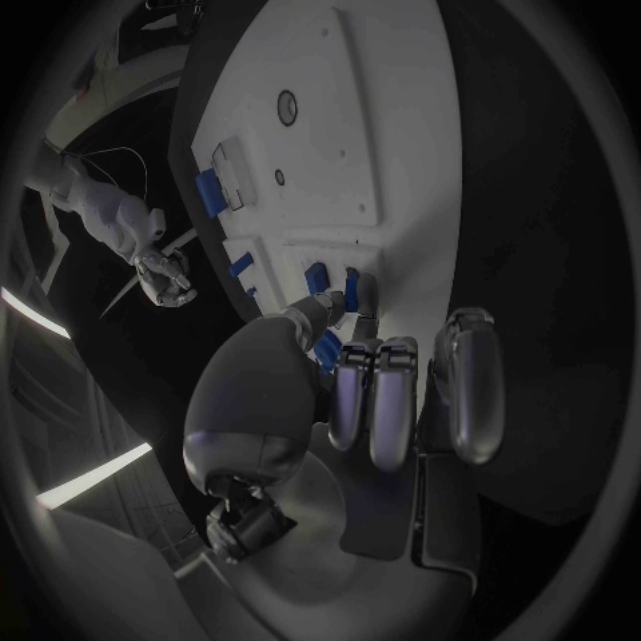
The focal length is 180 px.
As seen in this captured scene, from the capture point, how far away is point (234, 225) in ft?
0.923

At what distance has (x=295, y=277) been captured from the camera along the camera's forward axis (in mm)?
216

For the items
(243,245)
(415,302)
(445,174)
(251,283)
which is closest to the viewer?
(445,174)

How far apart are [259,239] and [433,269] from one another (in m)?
0.225

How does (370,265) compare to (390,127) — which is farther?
(370,265)

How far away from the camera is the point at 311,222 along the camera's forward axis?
151 millimetres

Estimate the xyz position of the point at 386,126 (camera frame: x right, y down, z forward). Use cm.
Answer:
(3.6, -8.9, 7.7)

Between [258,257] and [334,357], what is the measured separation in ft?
0.526

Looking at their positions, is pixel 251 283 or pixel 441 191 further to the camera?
pixel 251 283

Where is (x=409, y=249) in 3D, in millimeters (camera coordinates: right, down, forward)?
(58, -39, 113)

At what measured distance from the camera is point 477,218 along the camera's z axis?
7.4 cm

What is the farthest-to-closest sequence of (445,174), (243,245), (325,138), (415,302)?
(243,245), (415,302), (325,138), (445,174)

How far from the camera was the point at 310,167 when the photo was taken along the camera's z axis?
118mm

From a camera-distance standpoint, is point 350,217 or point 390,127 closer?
point 390,127

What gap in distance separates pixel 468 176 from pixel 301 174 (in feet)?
0.385

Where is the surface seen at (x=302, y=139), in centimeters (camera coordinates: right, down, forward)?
(-1.6, -10.6, 10.7)

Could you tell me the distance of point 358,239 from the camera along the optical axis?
0.451 feet

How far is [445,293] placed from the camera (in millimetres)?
109

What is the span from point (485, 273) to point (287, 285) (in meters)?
0.237

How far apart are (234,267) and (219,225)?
0.620 feet

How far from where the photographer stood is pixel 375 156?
9.2cm

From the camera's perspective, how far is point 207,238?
490mm
